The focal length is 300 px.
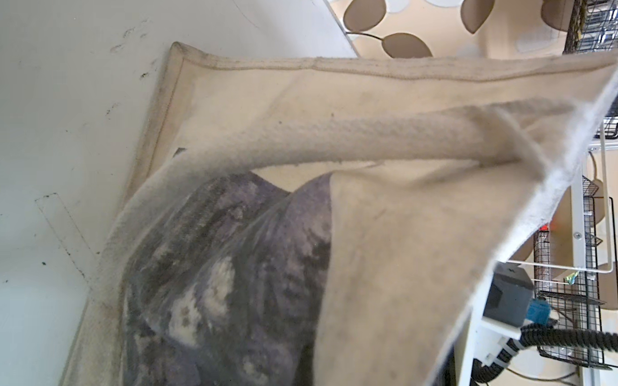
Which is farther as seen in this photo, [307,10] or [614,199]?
[614,199]

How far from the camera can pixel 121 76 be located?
245 millimetres

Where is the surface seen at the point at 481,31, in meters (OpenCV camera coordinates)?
(0.309, -0.270, 0.520)

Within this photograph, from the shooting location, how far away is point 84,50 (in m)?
0.23

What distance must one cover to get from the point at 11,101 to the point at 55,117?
2.1 cm

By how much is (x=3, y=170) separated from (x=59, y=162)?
27 millimetres

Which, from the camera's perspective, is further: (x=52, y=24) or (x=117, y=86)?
(x=117, y=86)

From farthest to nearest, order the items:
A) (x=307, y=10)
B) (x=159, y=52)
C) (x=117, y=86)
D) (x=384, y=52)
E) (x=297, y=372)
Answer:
(x=384, y=52), (x=307, y=10), (x=159, y=52), (x=117, y=86), (x=297, y=372)

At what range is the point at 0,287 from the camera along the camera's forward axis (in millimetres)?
190

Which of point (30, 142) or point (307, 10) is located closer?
point (30, 142)

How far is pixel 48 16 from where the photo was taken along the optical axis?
0.688 feet

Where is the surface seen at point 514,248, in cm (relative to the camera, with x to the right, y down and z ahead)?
(5.6, 1.4, 7.9)

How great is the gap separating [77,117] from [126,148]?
0.04m

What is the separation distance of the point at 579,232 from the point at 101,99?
1.693 feet

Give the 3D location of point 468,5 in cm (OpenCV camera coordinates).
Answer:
(26.4, -28.8, 48.0)

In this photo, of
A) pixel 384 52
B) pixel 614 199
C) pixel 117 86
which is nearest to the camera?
pixel 117 86

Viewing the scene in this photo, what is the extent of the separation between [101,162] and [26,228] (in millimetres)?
59

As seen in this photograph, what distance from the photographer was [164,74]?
271 millimetres

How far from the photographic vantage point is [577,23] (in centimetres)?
30.4

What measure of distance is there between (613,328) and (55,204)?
0.96 meters

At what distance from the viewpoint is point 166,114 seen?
0.879 ft

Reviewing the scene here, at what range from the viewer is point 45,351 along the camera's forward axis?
206 mm

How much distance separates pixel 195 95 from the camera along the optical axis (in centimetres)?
27.5
